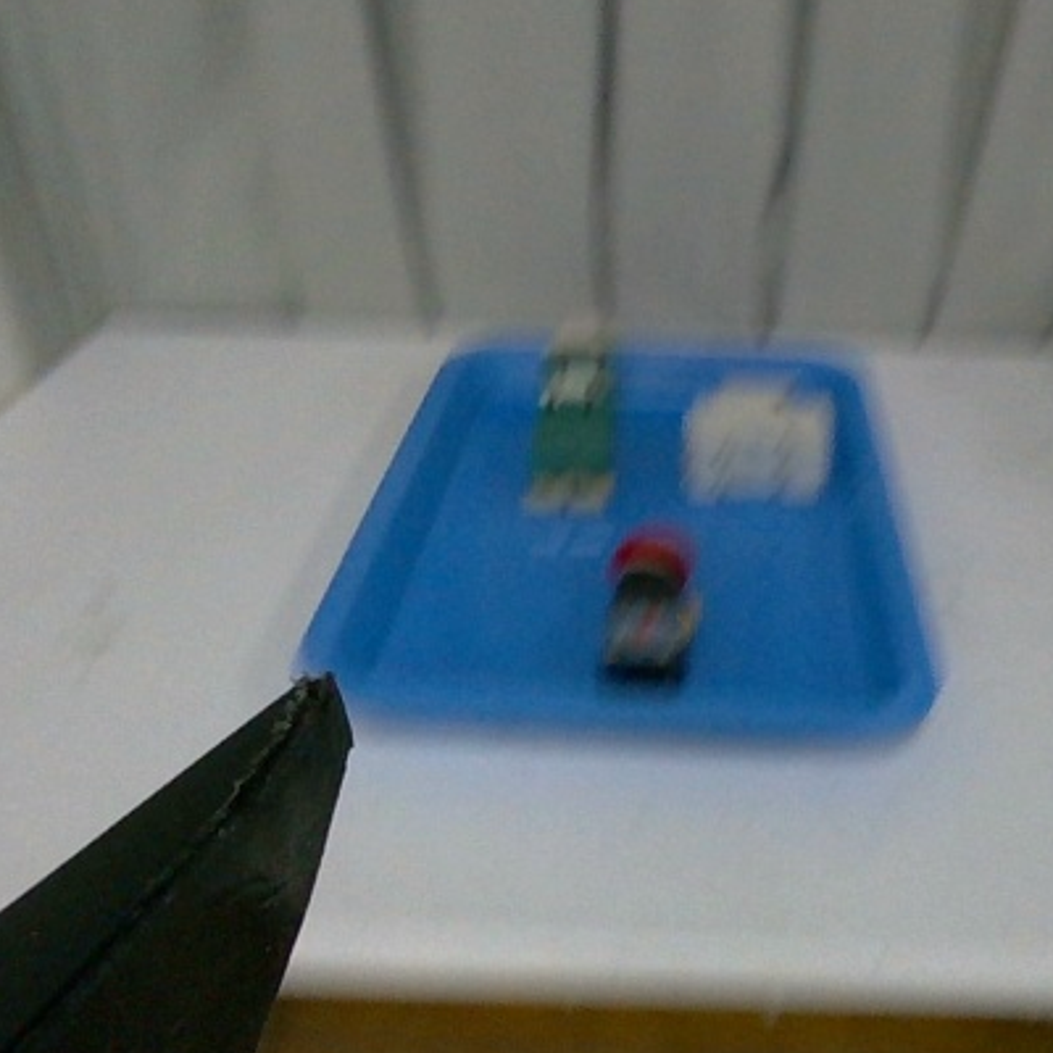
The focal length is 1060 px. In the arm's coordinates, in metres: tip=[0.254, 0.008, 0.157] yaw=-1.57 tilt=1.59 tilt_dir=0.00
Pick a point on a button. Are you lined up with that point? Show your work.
Button: pixel (648, 601)
Where the gripper would land if it went straight down: below the image
Error right in the image ≈ -0.009 m
Error up in the image ≈ 0.292 m
Image right, in the arm's axes = (cos(yaw), sin(yaw)) = (cos(-1.57), sin(-1.57)) = (0.001, -1.000)
Image up, in the arm's axes = (-sin(yaw), cos(yaw)) = (1.000, 0.001)
Move = error right · image right + error up · image up = -0.009 · (0.001, -1.000) + 0.292 · (1.000, 0.001) = (0.292, 0.009) m
Goal = tip + move = (0.254, 0.008) + (0.292, 0.009) = (0.546, 0.017) m
Distance to move = √(0.292² + 0.009²) = 0.292 m
Lined up (within 0.02 m)? 0.292 ≥ 0.02, so no
